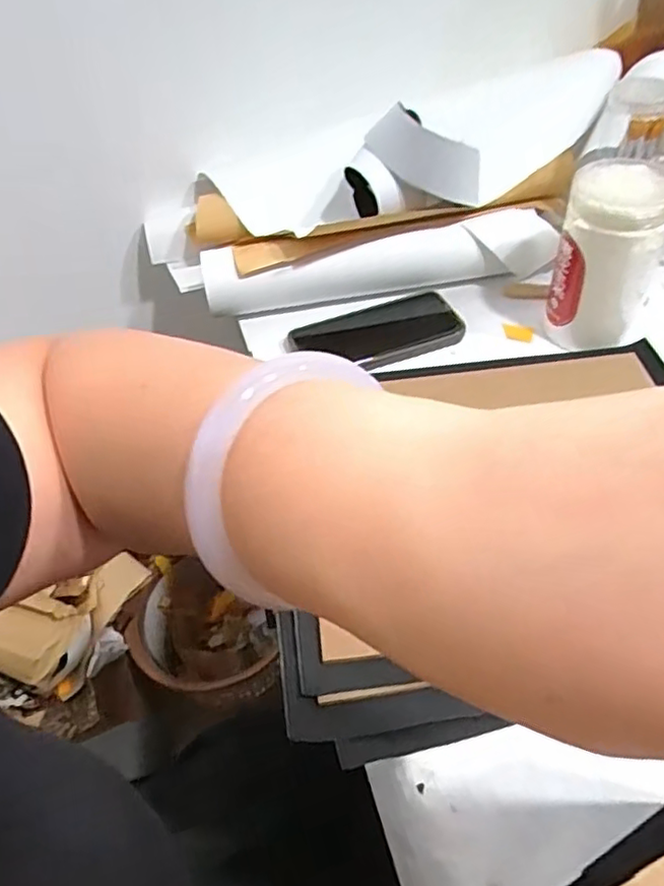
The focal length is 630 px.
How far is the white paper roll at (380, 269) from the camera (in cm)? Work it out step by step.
Edges: (204, 286), (558, 239)
True span ≈ 36.6 cm
Apparent span = √((558 − 204)² + (286 − 239)²) = 357 px
Distance = focal length × true span ÷ apparent span = 630 × 36.6 ÷ 357 = 64.6 cm
